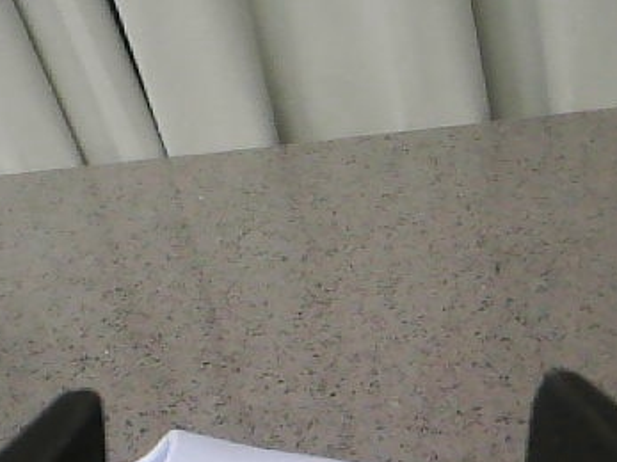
As far as I can tell, the surface at (98, 178) is 708mm from the camera.
The surface at (331, 208) has a depth from the camera of 592mm.
The surface at (480, 70) lies at roughly 646mm from the camera.
From the lens, the surface at (283, 41) is about 672mm away.
The real-world distance between the surface at (331, 208) and the surface at (98, 178) is approximately 221mm.
From the viewpoint of this photo, the surface at (107, 429) is 450mm away.
The distance between the lens and the surface at (361, 139) is 671mm.
